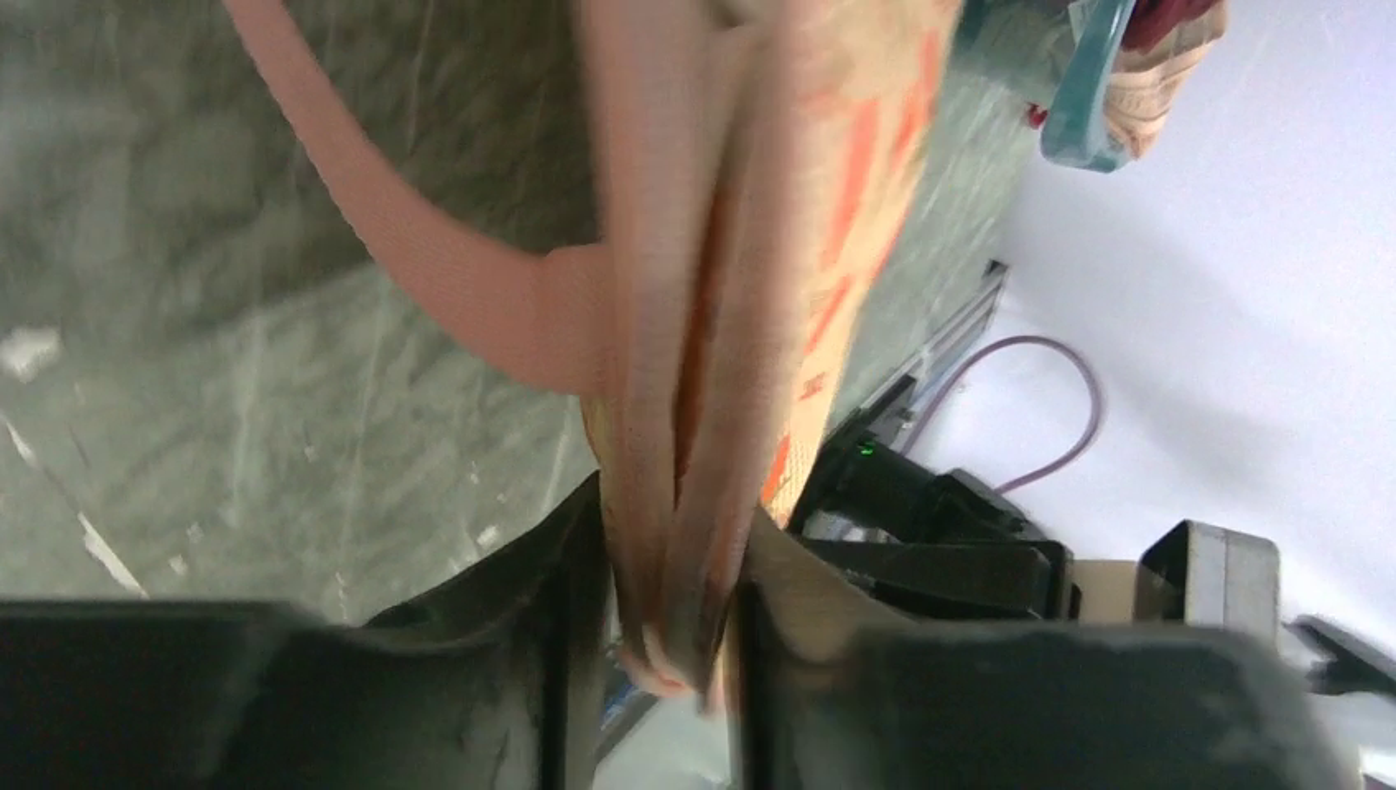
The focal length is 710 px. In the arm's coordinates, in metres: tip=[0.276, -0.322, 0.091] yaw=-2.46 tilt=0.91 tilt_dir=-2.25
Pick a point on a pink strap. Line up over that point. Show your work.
Pink strap: at (521, 305)
Where the gripper would land: (437, 340)
Error right in the image ≈ -0.025 m (measured parallel to the ground, though from here the point appears right of the landing spot)
Error up in the image ≈ 0.056 m
Image right, in the arm's axes = (cos(yaw), sin(yaw)) = (cos(-2.46), sin(-2.46)) = (-0.777, -0.630)
Image up, in the arm's axes = (-sin(yaw), cos(yaw)) = (0.630, -0.777)
Move = error right × image right + error up × image up = -0.025 × (-0.777, -0.630) + 0.056 × (0.630, -0.777) = (0.055, -0.028) m
Target = tip + move = (0.276, -0.322) + (0.055, -0.028) = (0.331, -0.350) m
Length of the move = √(0.055² + (-0.028)²) = 0.062 m
Lined up before the move (within 0.02 m)? 0.062 ≥ 0.02, so no
